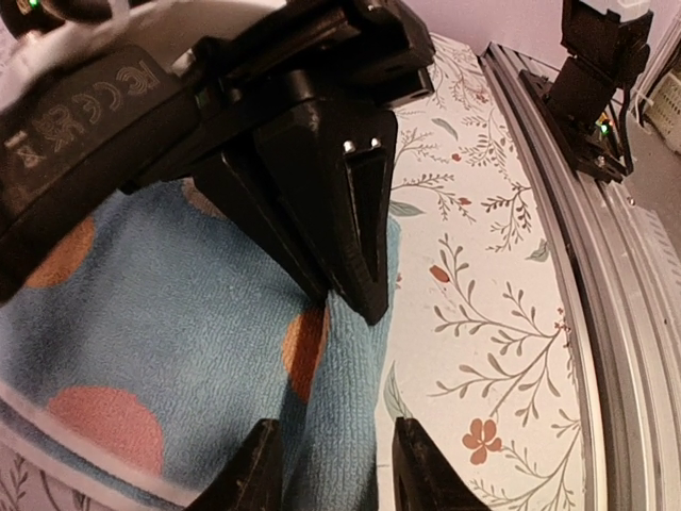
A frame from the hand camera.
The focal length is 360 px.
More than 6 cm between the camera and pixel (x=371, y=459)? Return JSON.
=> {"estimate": true}
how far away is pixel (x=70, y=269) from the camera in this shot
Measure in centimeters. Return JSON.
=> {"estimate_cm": 12.1}
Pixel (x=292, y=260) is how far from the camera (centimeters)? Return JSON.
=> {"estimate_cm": 12.1}
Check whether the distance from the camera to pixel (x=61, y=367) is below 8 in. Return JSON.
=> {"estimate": true}
